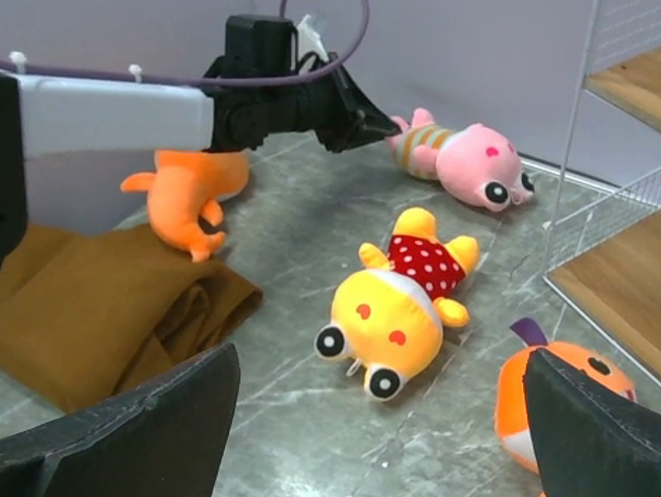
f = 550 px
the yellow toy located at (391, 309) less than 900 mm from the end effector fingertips Yes
